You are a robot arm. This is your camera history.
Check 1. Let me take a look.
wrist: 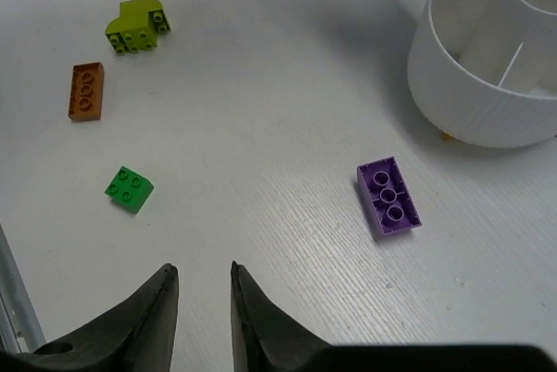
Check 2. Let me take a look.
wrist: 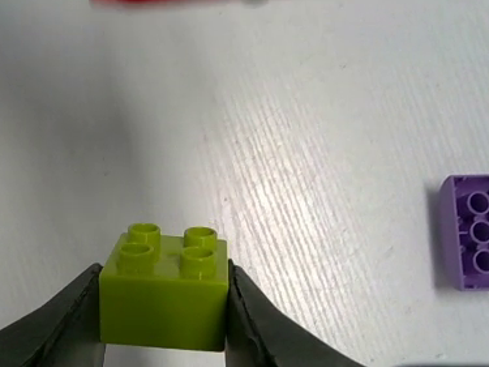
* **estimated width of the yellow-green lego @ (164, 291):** 1.2 in
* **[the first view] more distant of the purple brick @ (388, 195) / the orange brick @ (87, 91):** the orange brick
